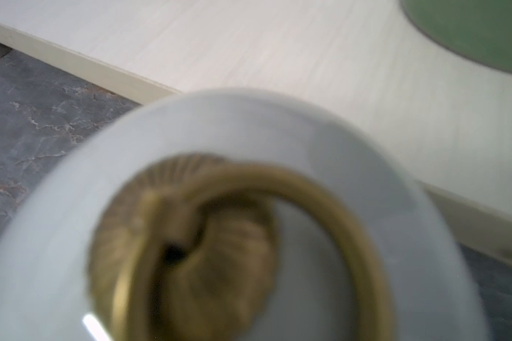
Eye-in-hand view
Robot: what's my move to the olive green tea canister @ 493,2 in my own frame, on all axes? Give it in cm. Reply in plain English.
6.7 cm right, 9.4 cm up and 1.1 cm forward, relative to the hand.
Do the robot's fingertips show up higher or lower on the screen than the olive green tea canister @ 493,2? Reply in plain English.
In the picture, the robot's fingertips appear lower than the olive green tea canister @ 493,2.
